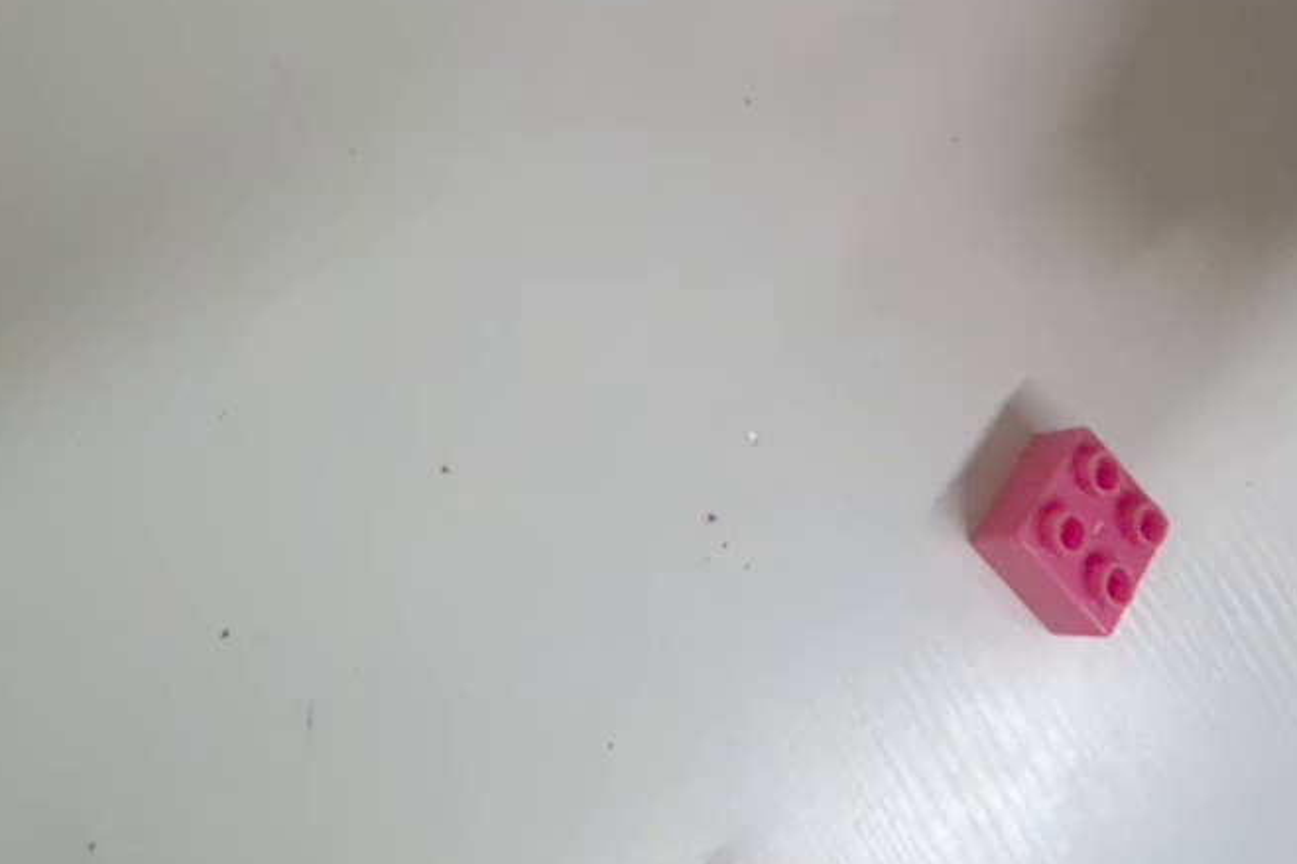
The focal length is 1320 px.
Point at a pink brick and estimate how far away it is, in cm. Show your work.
Position in the image: (1065, 538)
Endpoints: (1011, 472), (1132, 593)
Apparent span = sqrt((1132 - 1011)^2 + (593 - 472)^2) = 171 px
True span ≈ 3.6 cm
Distance = focal length * true span / apparent span = 1320 * 3.6 / 171 = 27.8 cm
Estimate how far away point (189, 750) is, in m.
0.216
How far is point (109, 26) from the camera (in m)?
0.229
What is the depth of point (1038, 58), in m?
0.332
